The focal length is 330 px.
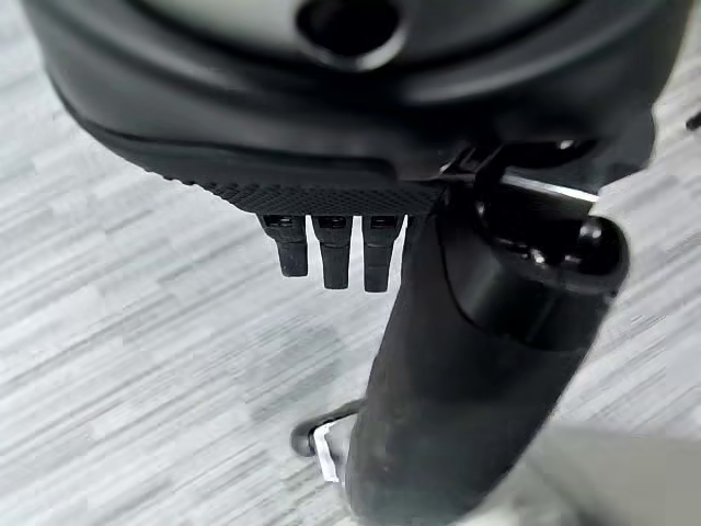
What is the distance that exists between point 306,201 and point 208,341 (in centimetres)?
56.6

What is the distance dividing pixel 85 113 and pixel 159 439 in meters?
0.657

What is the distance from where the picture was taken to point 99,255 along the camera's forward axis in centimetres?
58.4

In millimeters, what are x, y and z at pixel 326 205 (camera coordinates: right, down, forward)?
(-11, -19, 91)

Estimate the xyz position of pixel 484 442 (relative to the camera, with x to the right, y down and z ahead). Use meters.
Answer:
(0.028, 0.039, 0.079)

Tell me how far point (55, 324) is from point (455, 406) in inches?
29.17

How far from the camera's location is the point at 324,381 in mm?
581

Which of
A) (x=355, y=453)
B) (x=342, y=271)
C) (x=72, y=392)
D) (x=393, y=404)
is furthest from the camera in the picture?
(x=72, y=392)

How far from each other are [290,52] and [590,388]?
0.775m

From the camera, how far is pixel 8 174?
1.959ft

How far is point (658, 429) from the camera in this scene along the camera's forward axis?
0.633 meters

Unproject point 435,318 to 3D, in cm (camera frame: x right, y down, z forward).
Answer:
(1.3, 0.8, 6.5)

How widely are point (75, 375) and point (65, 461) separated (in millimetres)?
141

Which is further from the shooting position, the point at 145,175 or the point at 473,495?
the point at 145,175

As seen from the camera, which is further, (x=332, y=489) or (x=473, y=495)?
(x=332, y=489)

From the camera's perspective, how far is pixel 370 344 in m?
0.597

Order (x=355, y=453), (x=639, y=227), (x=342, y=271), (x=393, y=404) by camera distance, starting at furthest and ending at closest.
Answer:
(x=639, y=227) → (x=342, y=271) → (x=355, y=453) → (x=393, y=404)

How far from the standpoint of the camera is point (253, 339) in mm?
581

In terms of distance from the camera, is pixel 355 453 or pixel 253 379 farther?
pixel 253 379

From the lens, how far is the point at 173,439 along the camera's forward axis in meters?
0.556

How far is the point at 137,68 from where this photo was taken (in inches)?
1.89

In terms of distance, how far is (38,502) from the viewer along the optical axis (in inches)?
21.05

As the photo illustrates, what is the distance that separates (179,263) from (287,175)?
0.611m
